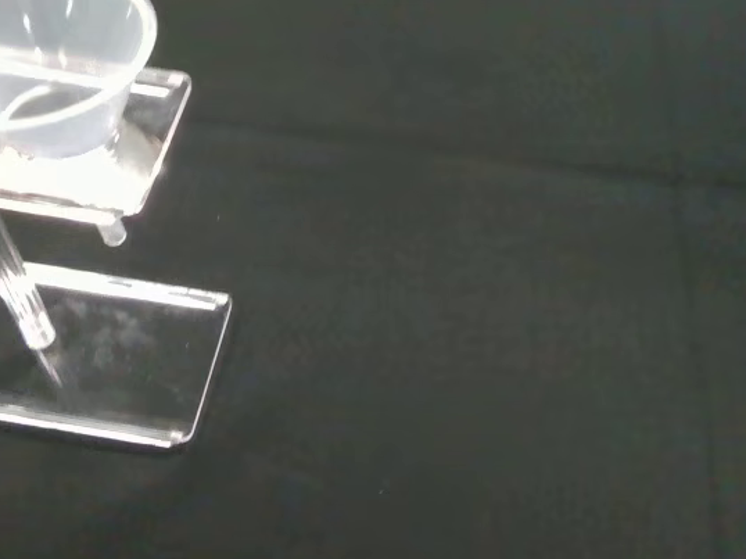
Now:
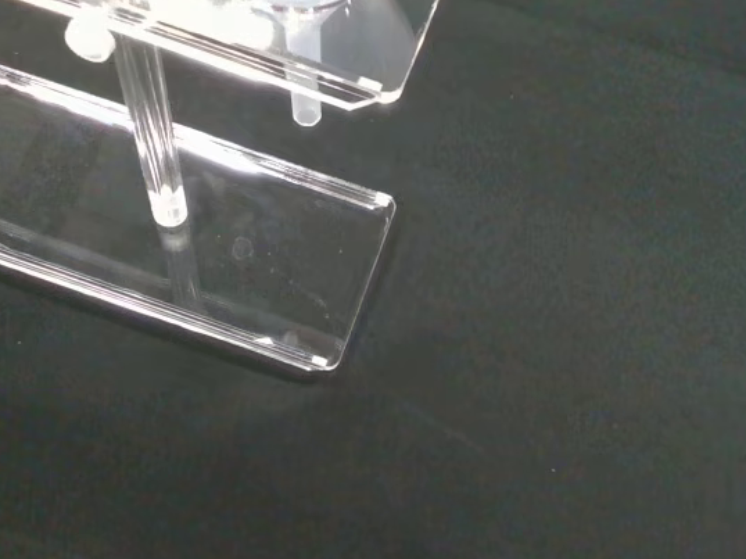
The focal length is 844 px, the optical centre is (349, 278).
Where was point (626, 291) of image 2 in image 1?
[426, 340]
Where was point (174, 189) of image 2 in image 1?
[36, 316]
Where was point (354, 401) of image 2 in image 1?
[208, 464]
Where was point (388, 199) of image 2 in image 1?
[226, 297]
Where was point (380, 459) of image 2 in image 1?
[233, 507]
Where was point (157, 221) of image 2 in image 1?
[29, 344]
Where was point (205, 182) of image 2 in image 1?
[68, 307]
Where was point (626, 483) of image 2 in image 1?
[439, 492]
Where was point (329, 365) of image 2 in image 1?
[184, 438]
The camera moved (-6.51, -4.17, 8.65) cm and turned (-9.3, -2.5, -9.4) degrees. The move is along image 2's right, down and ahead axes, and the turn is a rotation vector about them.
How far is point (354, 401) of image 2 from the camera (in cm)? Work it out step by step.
Same point in image 1: (208, 464)
Lens distortion: small
Corrected for the turn = (208, 464) rotated by (9.3, 2.5, 9.4) degrees = (231, 302)
Shift in x = 231 - 354 = -123 px
Pixels from centre = 231 - 349 = -118 px
Depth = (focal length × move right - pixels from centre × move ahead) / shift = (844 × (-6.51) - (-118) × 8.65) / (-123) = (-5494.44 - (-1020.7)) / (-123) = -4473.74 / (-123) = 36.4 cm
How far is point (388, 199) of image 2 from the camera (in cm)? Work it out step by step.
Same point in image 1: (226, 297)
Lens distortion: small
Corrected for the turn = (226, 297) rotated by (9.3, 2.5, 9.4) degrees = (272, 143)
Shift in x = 272 - 388 = -116 px
Pixels from centre = 272 - 349 = -77 px
Depth = (focal length × move right - pixels from centre × move ahead) / shift = (844 × (-6.51) - (-77) × 8.65) / (-116) = (-5494.44 - (-666.05)) / (-116) = -4828.39 / (-116) = 41.6 cm
